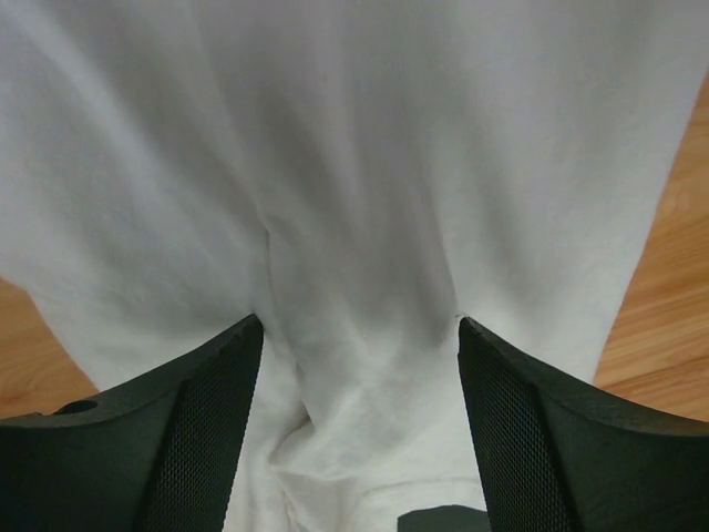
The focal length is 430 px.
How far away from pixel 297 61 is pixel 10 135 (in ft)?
0.23

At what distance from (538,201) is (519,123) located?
0.089 ft

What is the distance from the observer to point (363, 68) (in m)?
0.10

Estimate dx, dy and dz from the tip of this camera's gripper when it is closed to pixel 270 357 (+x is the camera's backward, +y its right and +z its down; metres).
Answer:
(-0.007, -0.032, 0.012)

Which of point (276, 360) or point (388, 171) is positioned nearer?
point (388, 171)

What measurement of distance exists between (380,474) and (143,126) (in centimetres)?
18.1

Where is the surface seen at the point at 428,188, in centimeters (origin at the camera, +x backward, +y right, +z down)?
(-12.5, 1.9, -2.3)

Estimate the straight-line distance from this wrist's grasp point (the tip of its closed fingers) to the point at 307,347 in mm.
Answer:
20

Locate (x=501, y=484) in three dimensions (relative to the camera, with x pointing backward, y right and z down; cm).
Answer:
(-10.1, 3.3, 5.1)

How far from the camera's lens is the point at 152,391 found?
83 millimetres

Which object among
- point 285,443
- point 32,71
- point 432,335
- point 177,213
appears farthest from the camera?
point 285,443

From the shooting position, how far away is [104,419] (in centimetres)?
6.3

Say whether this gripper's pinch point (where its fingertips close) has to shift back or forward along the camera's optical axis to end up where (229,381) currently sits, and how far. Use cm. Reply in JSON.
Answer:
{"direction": "back", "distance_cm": 3.8}

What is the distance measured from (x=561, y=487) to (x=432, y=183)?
0.08m

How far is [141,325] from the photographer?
142 mm

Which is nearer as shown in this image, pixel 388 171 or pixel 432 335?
pixel 388 171

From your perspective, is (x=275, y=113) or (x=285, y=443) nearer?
(x=275, y=113)

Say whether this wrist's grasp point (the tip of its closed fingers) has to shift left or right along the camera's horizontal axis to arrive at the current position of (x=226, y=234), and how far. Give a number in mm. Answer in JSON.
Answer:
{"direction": "left", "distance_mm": 39}

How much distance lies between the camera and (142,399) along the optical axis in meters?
0.08

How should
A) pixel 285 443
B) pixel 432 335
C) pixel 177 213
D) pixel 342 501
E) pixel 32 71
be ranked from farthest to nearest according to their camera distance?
pixel 342 501 > pixel 285 443 > pixel 432 335 > pixel 177 213 > pixel 32 71

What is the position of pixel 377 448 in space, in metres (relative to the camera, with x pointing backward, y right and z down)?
(-0.188, 0.007, 0.078)

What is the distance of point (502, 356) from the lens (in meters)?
0.10

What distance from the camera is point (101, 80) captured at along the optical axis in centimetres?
9.6

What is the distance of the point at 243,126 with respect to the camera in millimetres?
109

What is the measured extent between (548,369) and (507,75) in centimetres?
7.2

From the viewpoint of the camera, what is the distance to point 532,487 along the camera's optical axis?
83 mm

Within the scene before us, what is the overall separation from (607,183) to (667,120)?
0.073 ft
